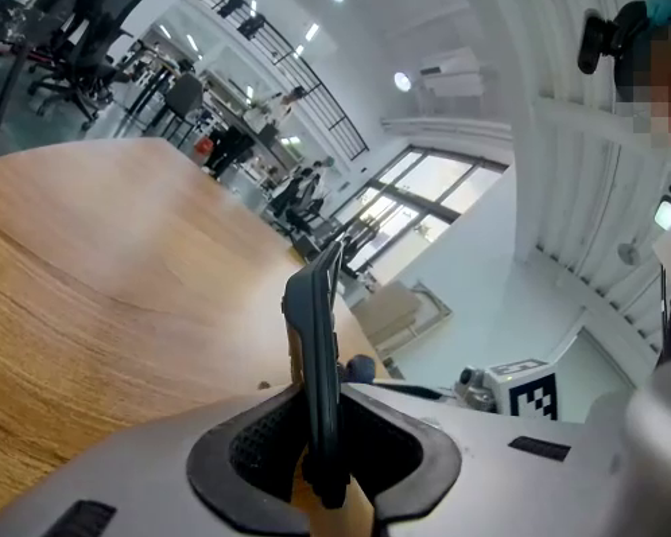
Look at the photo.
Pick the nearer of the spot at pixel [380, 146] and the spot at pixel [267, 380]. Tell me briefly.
Going with the spot at pixel [267, 380].

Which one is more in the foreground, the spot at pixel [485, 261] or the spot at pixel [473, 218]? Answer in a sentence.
It's the spot at pixel [485, 261].

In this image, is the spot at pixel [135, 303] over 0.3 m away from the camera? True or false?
false

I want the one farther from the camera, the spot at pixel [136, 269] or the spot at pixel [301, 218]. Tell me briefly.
The spot at pixel [301, 218], by depth.

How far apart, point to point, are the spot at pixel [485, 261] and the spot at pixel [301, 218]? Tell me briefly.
Roughly 2.89 m in a straight line.

